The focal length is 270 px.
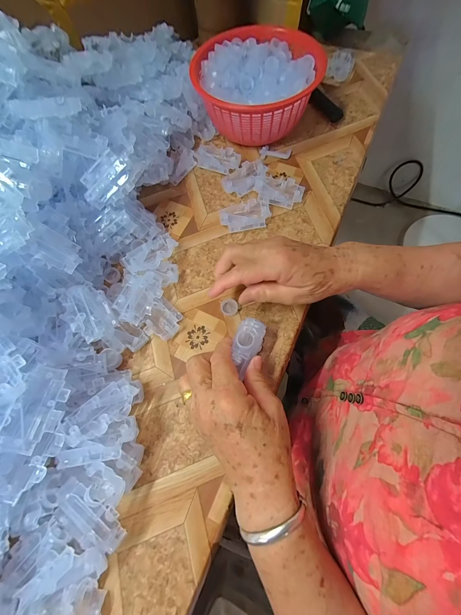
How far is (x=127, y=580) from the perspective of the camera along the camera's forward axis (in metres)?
0.239

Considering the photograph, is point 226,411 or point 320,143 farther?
point 320,143

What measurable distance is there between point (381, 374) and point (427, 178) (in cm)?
143.5

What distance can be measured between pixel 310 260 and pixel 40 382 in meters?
0.278

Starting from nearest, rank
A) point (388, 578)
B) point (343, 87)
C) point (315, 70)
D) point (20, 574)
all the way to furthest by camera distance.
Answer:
point (388, 578)
point (20, 574)
point (315, 70)
point (343, 87)

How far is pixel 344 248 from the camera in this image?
0.284m

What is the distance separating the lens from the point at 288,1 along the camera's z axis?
0.531 meters

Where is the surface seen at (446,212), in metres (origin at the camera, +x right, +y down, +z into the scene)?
(1.056, -0.463, 1.299)

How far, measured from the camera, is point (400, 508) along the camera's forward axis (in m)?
0.188

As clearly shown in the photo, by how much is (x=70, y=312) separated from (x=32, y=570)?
0.730 feet

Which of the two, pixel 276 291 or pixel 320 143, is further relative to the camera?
pixel 320 143

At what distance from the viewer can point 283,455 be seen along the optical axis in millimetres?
213

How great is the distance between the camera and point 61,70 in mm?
314

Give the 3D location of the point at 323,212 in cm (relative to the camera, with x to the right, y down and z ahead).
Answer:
(13.2, -13.4, 37.5)

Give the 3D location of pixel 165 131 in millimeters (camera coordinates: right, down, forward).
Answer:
(-96, -261, 394)

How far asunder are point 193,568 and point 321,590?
11.4 cm

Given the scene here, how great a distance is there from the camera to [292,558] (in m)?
0.196

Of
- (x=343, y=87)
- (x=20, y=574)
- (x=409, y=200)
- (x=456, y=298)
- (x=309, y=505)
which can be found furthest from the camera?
(x=409, y=200)

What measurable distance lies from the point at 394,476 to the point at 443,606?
65 mm

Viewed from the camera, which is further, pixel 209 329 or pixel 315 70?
pixel 315 70

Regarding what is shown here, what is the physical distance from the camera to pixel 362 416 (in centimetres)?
25.8

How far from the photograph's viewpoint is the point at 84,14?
50.9 cm

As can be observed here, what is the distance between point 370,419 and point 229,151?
0.413 metres
